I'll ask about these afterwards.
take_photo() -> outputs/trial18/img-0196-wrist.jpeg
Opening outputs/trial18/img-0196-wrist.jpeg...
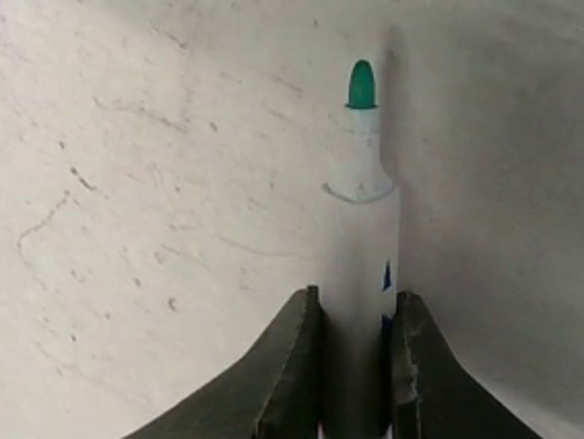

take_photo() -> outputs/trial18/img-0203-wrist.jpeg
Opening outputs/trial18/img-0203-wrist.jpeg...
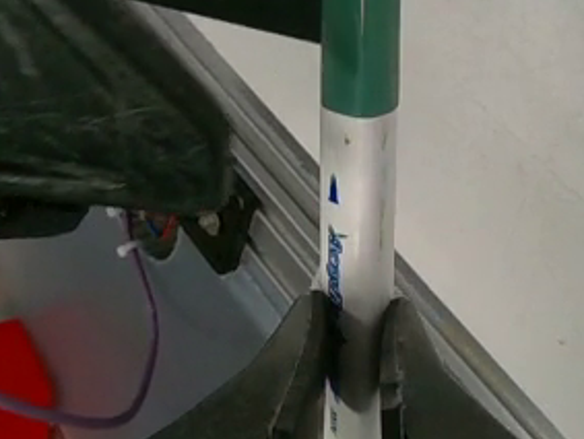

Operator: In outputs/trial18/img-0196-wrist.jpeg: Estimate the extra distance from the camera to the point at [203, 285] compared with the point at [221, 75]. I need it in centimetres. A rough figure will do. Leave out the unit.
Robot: 3
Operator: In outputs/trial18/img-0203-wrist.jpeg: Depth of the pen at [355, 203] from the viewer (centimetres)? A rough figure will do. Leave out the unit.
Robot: 13
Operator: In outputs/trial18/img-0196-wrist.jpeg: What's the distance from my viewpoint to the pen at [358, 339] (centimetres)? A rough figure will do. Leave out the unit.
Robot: 13
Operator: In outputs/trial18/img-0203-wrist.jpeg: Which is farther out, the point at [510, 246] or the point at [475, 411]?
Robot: point at [510, 246]
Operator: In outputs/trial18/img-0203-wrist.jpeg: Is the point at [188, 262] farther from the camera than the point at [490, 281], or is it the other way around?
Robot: point at [188, 262]
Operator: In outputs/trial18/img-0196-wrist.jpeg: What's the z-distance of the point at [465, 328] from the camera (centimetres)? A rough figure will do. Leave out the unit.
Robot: 14
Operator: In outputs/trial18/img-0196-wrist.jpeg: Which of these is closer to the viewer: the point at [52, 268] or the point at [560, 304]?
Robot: point at [560, 304]
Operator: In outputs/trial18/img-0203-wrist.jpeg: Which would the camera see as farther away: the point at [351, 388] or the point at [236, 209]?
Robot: point at [236, 209]
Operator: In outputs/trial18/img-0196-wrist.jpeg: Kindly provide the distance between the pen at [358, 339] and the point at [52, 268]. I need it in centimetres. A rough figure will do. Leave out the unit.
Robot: 10
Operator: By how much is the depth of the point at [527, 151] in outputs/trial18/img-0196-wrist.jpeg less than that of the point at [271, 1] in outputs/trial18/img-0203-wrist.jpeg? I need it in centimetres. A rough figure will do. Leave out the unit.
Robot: 3
